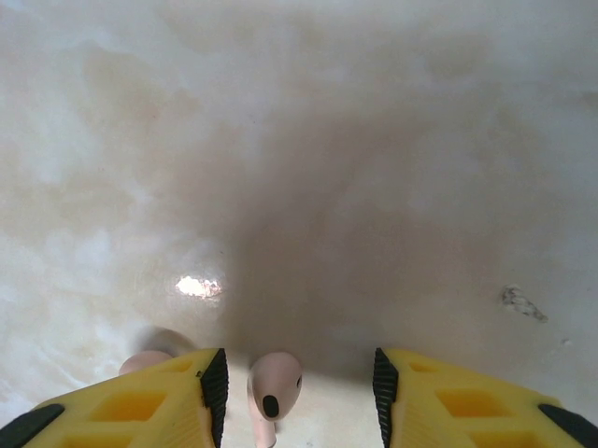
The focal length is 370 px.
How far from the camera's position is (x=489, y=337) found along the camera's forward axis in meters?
0.09

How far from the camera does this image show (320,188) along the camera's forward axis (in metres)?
0.09

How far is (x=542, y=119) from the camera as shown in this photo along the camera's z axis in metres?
0.07

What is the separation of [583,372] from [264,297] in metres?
0.08

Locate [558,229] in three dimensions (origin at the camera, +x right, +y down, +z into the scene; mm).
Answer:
(55, 0, 77)

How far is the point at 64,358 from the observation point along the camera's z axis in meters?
0.12

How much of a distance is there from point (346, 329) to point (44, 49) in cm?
10.3

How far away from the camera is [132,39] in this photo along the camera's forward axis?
86 millimetres

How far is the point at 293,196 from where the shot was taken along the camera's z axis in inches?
3.43

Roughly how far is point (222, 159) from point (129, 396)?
5.4 centimetres

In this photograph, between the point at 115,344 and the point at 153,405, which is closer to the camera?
the point at 153,405

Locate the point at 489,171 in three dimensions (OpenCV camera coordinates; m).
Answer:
(0.040, -0.012, 0.077)

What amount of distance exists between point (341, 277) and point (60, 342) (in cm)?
9.1

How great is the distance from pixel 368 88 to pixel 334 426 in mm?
88

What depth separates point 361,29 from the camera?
7.6cm

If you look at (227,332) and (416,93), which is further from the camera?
(227,332)

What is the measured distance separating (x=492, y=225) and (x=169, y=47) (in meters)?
0.08

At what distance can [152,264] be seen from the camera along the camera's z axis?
0.327 feet

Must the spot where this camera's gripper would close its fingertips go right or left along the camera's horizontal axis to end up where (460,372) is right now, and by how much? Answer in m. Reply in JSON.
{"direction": "right", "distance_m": 0.032}

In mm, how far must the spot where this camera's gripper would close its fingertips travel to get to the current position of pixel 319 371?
7

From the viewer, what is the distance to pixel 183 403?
64 millimetres

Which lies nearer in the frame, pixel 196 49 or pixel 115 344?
pixel 196 49

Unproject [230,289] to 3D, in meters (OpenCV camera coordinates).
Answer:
(-0.018, 0.016, 0.097)

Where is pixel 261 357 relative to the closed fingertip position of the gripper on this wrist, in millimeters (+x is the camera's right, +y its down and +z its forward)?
(-11, 0, 6)

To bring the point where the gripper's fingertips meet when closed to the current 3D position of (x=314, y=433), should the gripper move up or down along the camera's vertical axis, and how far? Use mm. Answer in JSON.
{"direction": "down", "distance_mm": 23}
